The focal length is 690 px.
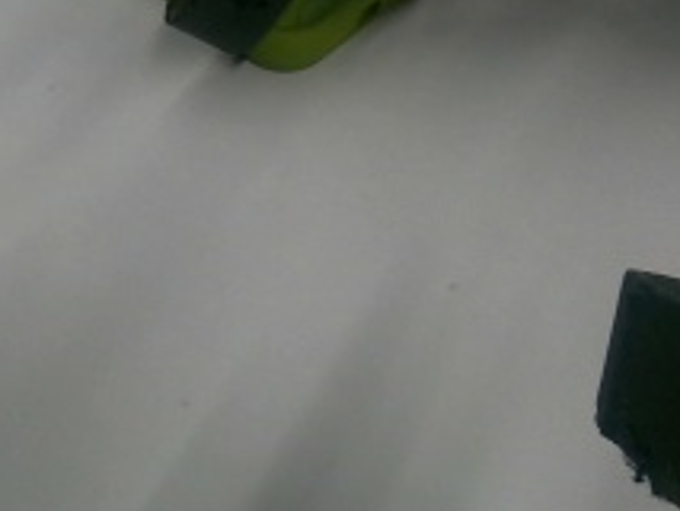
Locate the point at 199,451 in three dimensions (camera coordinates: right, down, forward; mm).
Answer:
(-30, 42, 145)

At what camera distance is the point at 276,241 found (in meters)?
0.174

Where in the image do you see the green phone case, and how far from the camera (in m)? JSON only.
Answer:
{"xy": [327, 20], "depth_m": 0.203}

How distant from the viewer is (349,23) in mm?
208

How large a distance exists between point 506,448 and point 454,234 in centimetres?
5.4

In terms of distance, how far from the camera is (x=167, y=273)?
0.538 ft

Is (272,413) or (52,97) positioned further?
(52,97)

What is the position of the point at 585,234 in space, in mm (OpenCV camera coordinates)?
(61, -5, 192)

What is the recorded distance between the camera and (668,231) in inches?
7.75

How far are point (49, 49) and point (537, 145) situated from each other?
14.4 cm

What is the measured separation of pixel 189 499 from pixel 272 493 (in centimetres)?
1.7

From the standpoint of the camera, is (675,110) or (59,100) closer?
(59,100)

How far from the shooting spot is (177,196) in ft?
0.575

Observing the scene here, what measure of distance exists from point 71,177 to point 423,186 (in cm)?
9.3

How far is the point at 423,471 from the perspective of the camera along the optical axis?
6.00 inches

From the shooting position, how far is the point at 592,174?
0.666ft

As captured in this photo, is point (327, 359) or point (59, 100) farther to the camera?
point (59, 100)

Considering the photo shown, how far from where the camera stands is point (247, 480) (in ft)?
0.471
